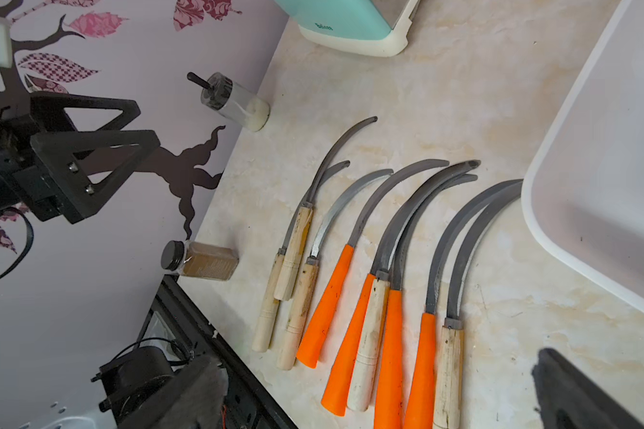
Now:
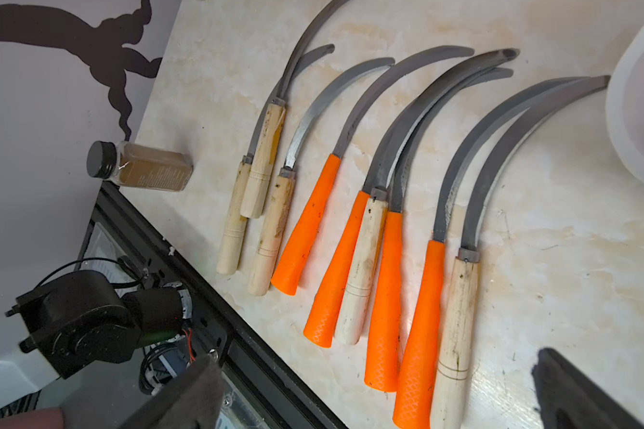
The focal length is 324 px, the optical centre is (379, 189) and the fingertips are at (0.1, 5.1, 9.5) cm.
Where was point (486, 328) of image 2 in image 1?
[473, 391]
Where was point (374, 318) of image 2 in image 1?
[380, 386]
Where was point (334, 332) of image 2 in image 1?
[346, 400]
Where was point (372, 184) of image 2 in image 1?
[377, 267]
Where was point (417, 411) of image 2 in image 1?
out of view
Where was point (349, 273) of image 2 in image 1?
[359, 343]
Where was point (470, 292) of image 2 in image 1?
[455, 356]
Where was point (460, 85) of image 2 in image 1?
[440, 188]
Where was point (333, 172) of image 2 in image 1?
[348, 258]
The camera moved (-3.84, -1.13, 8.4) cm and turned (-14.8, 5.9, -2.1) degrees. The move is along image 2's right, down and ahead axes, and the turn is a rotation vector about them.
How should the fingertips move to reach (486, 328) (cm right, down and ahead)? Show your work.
In image 1: (473, 391)
Lens distortion: small
With the camera's turn undone = (473, 391) rotated by (14.8, -5.9, 2.1) degrees = (424, 288)
Disparity in x = 424 - 486 = -62 px
Pixels from centre = 424 - 379 = 45 px
Depth = (focal length * move right - pixels from centre * move ahead) / disparity = (324 * (-3.84) - 45 * 8.4) / (-62) = (-1244.16 - 378) / (-62) = -1622.16 / (-62) = 26.2 cm
Right of the camera ~ 8.7 cm
Down from the camera ~ 10.5 cm
From the fingertips = (right, down, depth) - fingertips = (8.7, 10.5, 26.2) - (0.1, 5.1, 9.5) = (8.6, 5.4, 16.7) cm
Between the fingers? no
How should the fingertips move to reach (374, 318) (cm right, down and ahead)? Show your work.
In image 1: (380, 386)
Lens distortion: small, but non-square pixels can throw off triangulation
Estimated depth ~ 29.9 cm
Right of the camera ~ -0.4 cm
Down from the camera ~ 11.1 cm
From the fingertips = (right, down, depth) - fingertips = (-0.4, 11.1, 29.9) - (0.1, 5.1, 9.5) = (-0.5, 6.0, 20.4) cm
Between the fingers? no
